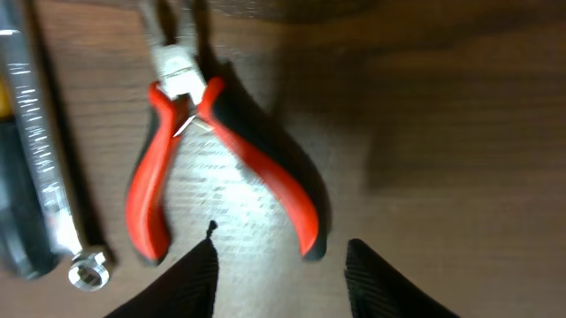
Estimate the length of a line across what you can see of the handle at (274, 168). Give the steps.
Actual size ~ 7.3 cm
Edge pixels: (210, 81), (325, 238)
Size in pixels = sqrt((325 - 210)**2 + (238 - 81)**2) = 195 px
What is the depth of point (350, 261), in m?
0.091
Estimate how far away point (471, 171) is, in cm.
10.4
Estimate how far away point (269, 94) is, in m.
0.098
